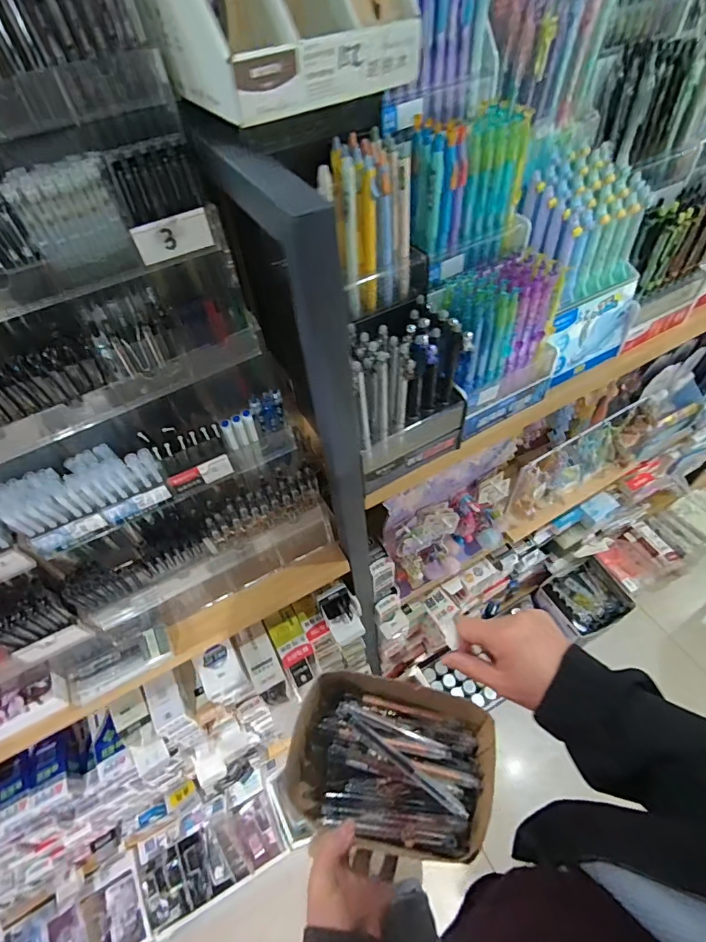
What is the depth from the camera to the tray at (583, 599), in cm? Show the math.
Opposite edges: (559, 573), (606, 628)
Actual span across the line of sight ≈ 20.5 cm
Apparent span = √((606 − 559)² + (628 − 573)²) = 72 px
Focal length ≈ 460 px
Distance from the camera = focal length × actual span / apparent span = 460 × 20.5 / 72 = 131.0 cm
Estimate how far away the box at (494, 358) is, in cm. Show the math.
Opposite edges: (490, 264), (526, 407)
Actual span across the line of sight ≈ 17.0 cm
Apparent span = √((526 − 490)² + (407 − 264)²) = 147 px
Distance from the camera = focal length × actual span / apparent span = 460 × 17.0 / 147 = 53.2 cm
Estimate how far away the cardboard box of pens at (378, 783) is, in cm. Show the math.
Opposite edges: (289, 747), (495, 786)
Actual span across the line of sight ≈ 21.3 cm
Apparent span = √((495 − 289)² + (786 − 747)²) = 210 px
Distance from the camera = focal length × actual span / apparent span = 460 × 21.3 / 210 = 46.7 cm
